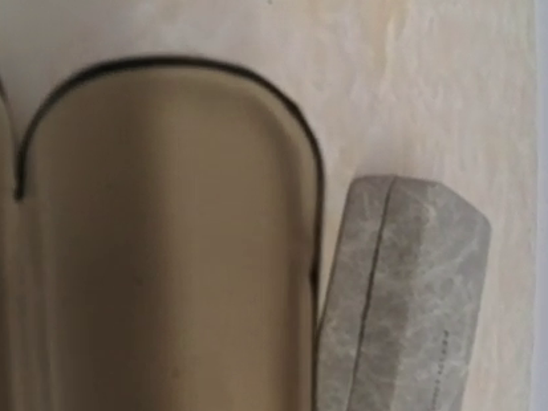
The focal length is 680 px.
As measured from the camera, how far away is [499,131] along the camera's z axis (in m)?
0.37

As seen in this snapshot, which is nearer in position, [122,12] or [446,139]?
[122,12]

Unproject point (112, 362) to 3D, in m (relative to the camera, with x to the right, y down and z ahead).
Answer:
(-0.032, 0.031, 0.132)

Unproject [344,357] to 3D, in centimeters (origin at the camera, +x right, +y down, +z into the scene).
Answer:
(2.4, 5.1, 22.4)

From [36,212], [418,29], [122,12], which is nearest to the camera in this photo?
[36,212]

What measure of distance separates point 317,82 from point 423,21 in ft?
0.29

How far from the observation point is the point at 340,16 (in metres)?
0.23

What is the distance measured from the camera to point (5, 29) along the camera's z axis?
0.13 metres

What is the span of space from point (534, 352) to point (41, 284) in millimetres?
469

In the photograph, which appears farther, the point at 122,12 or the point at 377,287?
the point at 377,287

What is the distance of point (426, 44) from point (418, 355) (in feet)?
0.45

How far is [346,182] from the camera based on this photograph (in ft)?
0.79

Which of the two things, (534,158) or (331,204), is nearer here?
(331,204)

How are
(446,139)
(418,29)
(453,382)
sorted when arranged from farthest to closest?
1. (446,139)
2. (418,29)
3. (453,382)

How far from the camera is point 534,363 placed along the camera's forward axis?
51.4 centimetres

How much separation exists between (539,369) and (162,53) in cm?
45.5

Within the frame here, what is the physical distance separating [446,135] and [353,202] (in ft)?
0.31

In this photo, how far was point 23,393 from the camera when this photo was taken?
0.12 metres

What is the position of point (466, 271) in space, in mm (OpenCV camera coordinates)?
(71, 24, 246)

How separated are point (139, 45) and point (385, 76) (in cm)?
12.5

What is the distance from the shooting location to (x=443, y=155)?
0.31 meters

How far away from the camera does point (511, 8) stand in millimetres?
378

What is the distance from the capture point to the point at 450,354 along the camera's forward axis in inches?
9.50
